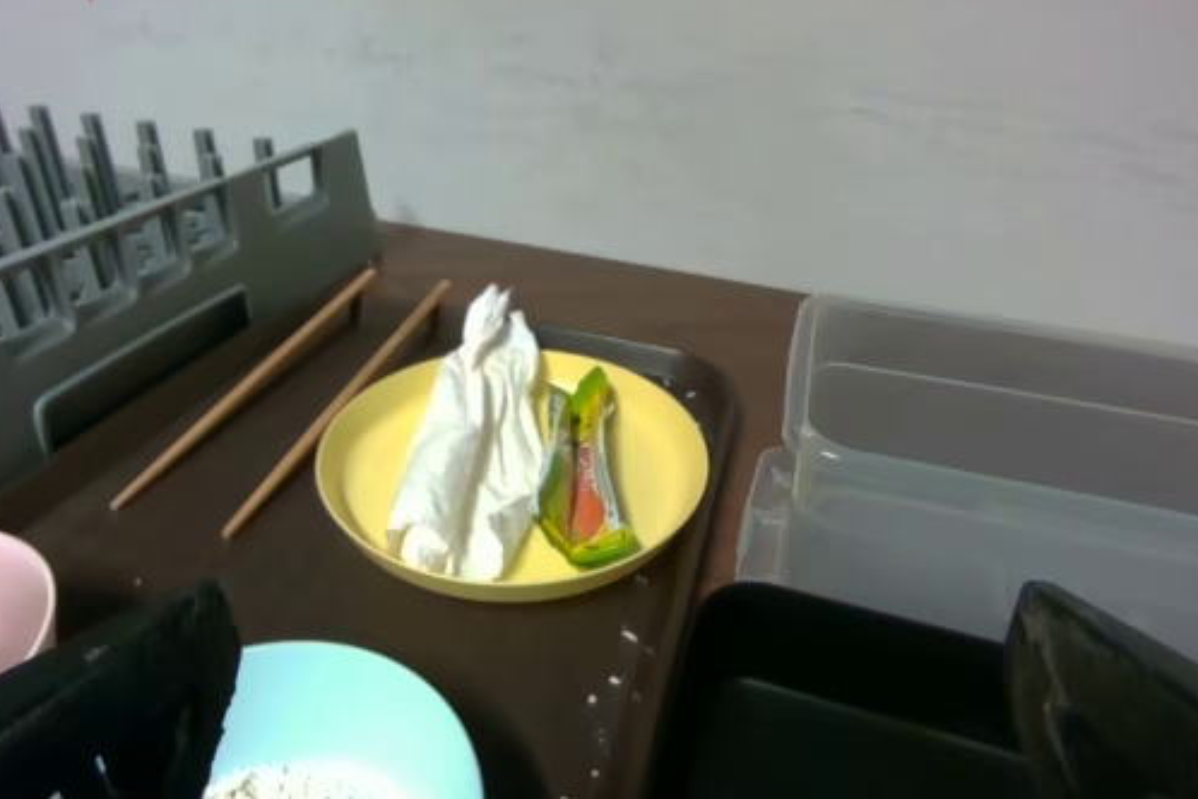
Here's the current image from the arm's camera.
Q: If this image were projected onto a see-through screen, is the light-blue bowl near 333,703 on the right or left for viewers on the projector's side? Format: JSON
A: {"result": "left"}
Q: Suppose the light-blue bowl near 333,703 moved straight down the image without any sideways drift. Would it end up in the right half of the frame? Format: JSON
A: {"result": "no"}
